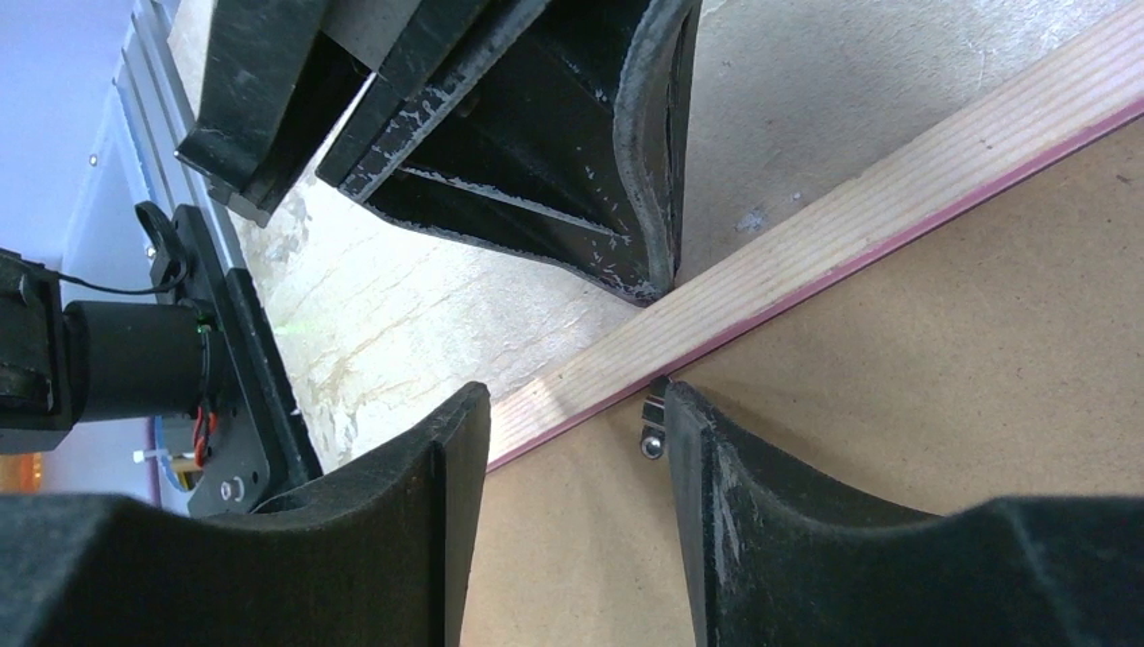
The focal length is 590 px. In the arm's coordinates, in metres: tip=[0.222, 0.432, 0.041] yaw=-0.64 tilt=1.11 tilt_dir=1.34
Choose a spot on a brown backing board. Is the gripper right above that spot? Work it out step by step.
Brown backing board: pixel (943, 380)
Where the gripper would land: (616, 391)
Offset right in the image ~ 0.077 m
Offset up in the image ~ 0.004 m
Image right, in the arm's axes = (cos(yaw), sin(yaw)) = (cos(-0.64), sin(-0.64)) = (0.802, -0.597)
Image up, in the arm's axes = (-sin(yaw), cos(yaw)) = (0.597, 0.802)
Move = offset right * image right + offset up * image up = 0.077 * (0.802, -0.597) + 0.004 * (0.597, 0.802) = (0.064, -0.043) m
Goal = tip + move = (0.222, 0.432) + (0.064, -0.043) = (0.286, 0.389) m
Length of the move = sqrt(0.064**2 + (-0.043)**2) = 0.077 m
Lined up (within 0.02 m)? 0.077 >= 0.02, so no
